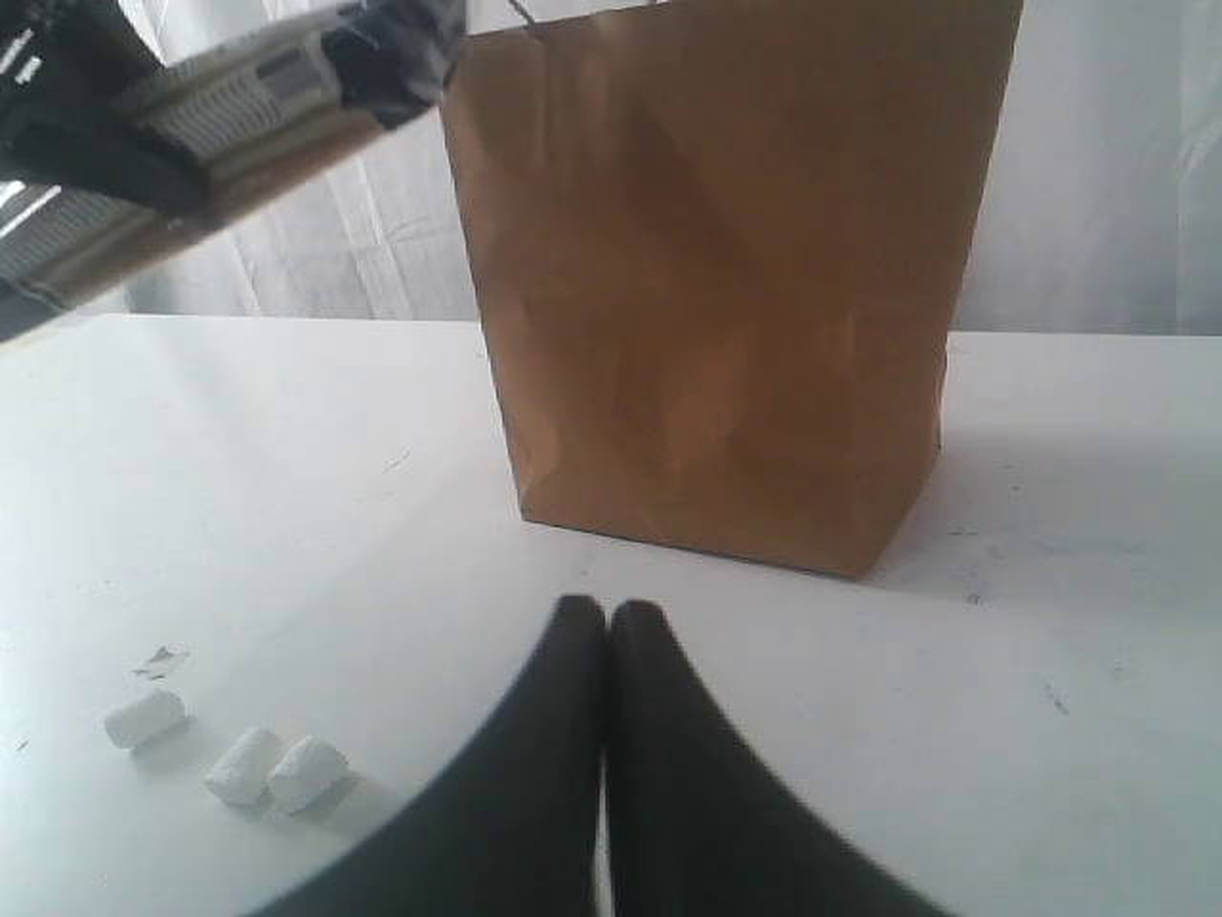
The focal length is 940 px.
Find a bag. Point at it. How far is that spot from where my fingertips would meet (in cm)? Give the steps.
Where the fingertips would meet: at (605, 669), depth ≈ 12.0 cm
Bag: at (736, 266), depth ≈ 42.7 cm
Forward = object depth - fingertip depth = 42.7 - 12.0 = 30.7 cm
Right of the fingertips ≈ 5.8 cm
Down from the fingertips ≈ -10.1 cm
Total distance = √(forward² + right² + down²) = √(30.7² + 5.8² + (-10.1)²) = 32.8 cm
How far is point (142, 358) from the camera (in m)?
1.101
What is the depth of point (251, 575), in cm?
59.2
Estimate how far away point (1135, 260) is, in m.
0.702
